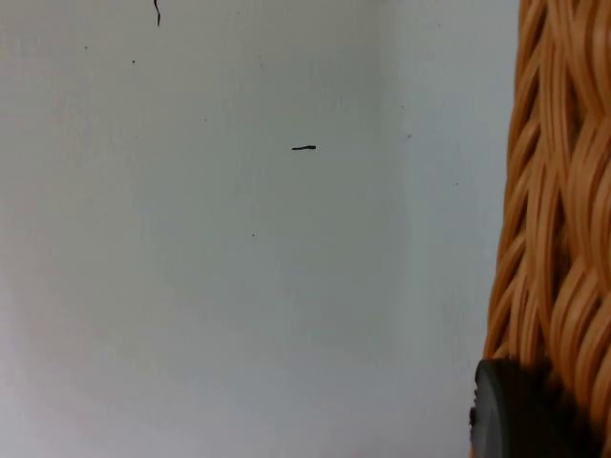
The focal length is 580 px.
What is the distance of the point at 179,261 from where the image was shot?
316 millimetres

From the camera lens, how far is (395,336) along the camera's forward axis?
0.378m

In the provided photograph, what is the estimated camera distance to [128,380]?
1.047ft

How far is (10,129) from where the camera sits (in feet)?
0.898

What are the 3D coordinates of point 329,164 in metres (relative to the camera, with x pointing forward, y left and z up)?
(0.336, -0.012, 0.043)

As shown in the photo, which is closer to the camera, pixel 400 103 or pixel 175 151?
pixel 175 151

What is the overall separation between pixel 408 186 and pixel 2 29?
0.747 ft

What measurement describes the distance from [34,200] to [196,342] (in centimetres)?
11.2

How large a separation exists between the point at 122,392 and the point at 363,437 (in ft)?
0.518

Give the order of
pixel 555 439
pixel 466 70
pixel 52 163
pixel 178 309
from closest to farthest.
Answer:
pixel 555 439, pixel 52 163, pixel 178 309, pixel 466 70

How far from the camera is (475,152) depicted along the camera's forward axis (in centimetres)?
37.1

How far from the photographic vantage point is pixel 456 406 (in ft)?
1.339

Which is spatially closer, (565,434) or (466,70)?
(565,434)

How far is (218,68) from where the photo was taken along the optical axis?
0.302 meters

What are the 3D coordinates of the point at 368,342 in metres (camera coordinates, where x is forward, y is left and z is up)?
(0.371, -0.037, -0.065)

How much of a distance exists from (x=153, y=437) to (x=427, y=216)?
0.208 m

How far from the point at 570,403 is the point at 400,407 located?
304mm

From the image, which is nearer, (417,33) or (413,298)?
(417,33)

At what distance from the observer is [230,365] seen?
0.339 metres

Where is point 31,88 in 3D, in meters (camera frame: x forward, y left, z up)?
(0.274, 0.128, 0.070)

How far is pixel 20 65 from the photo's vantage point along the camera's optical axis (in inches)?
10.62

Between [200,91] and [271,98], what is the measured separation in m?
0.038

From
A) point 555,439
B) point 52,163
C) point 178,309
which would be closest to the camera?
point 555,439
